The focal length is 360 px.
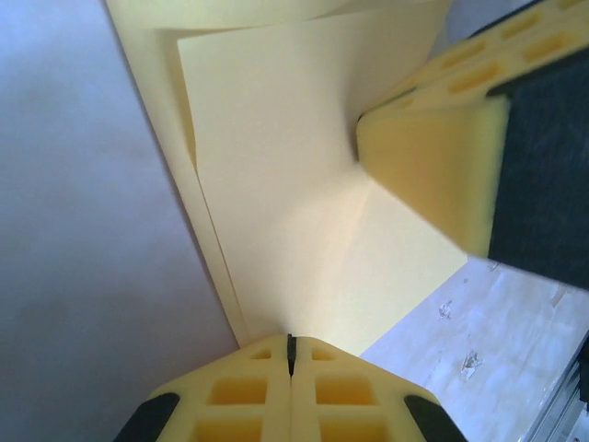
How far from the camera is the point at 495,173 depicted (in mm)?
65

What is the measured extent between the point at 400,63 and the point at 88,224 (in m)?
0.091

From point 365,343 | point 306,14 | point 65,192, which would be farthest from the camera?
point 365,343

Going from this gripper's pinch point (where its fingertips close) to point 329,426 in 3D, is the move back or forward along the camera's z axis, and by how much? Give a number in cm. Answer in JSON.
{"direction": "back", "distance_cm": 3.5}

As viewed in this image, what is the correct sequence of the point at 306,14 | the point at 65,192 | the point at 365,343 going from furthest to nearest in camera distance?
the point at 365,343 > the point at 306,14 > the point at 65,192

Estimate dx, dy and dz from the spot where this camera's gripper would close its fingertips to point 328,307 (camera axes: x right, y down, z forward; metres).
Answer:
(0.010, -0.011, 0.009)

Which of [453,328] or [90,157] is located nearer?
[90,157]

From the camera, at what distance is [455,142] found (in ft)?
0.220

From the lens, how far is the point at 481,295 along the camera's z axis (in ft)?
0.514

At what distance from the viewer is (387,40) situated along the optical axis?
9.9 centimetres

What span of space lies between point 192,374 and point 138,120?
0.163 feet

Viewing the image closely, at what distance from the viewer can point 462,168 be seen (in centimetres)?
6.8

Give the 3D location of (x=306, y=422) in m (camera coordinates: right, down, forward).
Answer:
(0.003, 0.031, 0.056)

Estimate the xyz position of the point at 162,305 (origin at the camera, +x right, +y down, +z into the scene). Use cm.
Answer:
(-2.6, 1.7, 7.4)

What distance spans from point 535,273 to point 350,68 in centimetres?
6.4

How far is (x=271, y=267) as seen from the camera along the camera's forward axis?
0.292ft

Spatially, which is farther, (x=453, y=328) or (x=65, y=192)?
(x=453, y=328)

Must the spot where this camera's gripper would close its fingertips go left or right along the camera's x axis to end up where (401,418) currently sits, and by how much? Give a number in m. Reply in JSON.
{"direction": "right", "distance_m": 0.017}

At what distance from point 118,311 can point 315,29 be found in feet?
0.248

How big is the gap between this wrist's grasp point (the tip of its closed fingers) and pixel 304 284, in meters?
0.019

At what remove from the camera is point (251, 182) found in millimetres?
82

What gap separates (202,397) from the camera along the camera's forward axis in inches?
2.49

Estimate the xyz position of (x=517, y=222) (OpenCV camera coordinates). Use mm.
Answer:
(44, 0, 69)

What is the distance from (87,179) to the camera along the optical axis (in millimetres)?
63

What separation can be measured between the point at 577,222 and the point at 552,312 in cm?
19.1

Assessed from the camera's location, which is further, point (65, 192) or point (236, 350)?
point (236, 350)

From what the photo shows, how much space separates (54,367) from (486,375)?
181 mm
